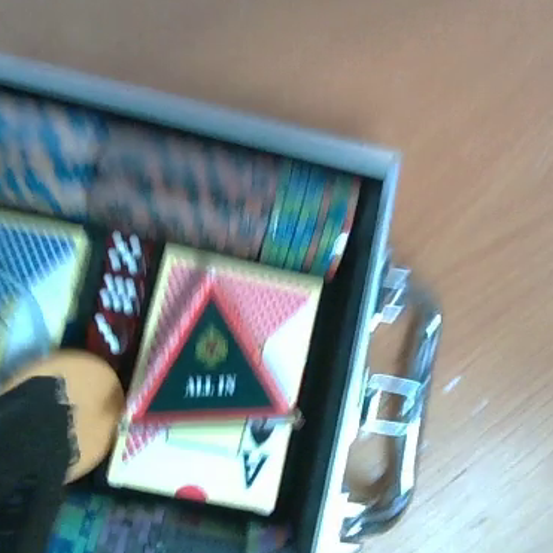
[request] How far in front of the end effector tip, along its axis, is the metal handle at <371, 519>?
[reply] I'd say 10.0cm.
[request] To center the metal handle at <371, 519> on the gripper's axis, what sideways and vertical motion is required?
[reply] You'd move 2.1cm to the right and 16.0cm down.
